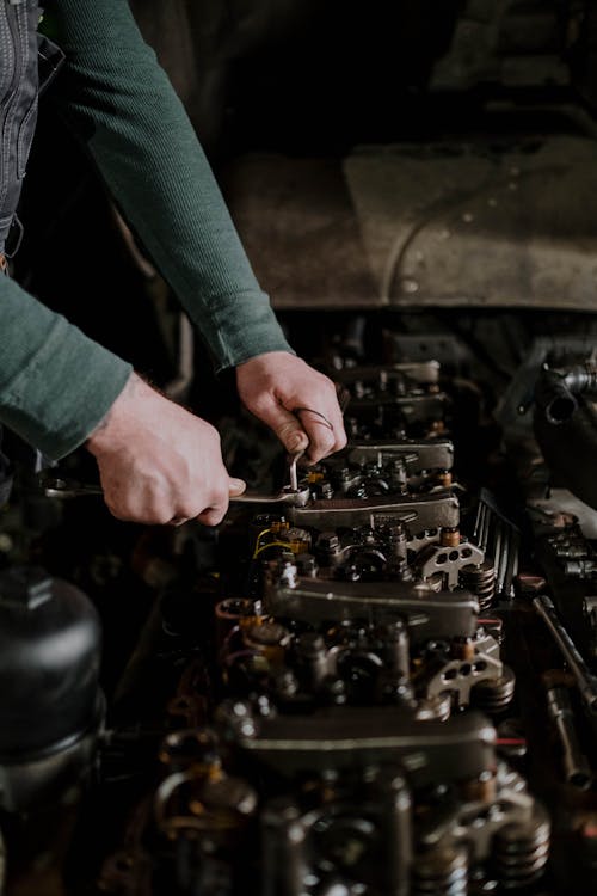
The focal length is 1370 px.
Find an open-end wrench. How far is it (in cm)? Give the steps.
Location: (247, 497)
Opposite edges: (42, 488), (307, 490)
Span in pixels = sqrt((307 - 42)^2 + (490 - 488)^2) = 265 px
True span ≈ 20.0 cm
Distance = focal length * true span / span in pixels = 1370 * 20.0 / 265 = 103.4 cm
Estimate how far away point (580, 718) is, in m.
0.940
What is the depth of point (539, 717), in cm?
93.7
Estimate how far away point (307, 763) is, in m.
0.769
